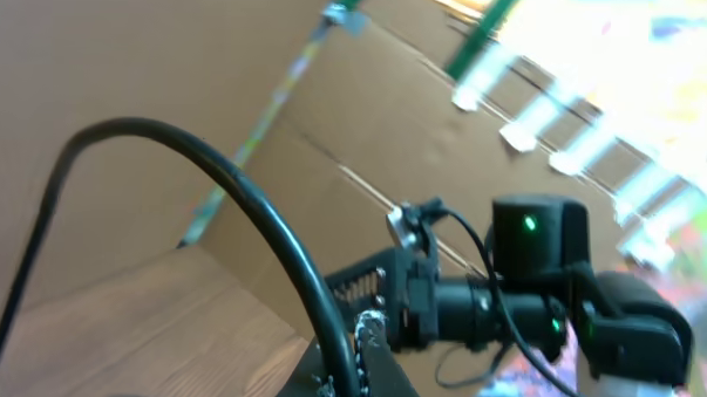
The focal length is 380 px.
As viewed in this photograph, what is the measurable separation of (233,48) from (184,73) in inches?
4.18

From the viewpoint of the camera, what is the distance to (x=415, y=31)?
0.824 metres

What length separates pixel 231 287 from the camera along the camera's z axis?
102.2 cm

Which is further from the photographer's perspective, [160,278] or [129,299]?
[160,278]

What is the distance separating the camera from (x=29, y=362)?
59.9cm

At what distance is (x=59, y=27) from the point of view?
0.414 m

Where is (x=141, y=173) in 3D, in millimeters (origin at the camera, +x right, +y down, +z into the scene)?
(-388, -45, 694)

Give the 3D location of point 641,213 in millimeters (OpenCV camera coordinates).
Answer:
(599, 32, 781)

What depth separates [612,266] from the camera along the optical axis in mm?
816

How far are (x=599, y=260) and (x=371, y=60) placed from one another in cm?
66.9

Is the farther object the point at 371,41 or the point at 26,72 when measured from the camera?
the point at 371,41

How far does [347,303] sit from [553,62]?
73.0 cm

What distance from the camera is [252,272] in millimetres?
1045

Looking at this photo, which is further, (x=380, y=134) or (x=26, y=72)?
(x=380, y=134)

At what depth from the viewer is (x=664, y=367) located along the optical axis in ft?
0.865

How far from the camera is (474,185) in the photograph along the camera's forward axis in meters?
0.852

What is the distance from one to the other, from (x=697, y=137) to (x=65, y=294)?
49.89 inches
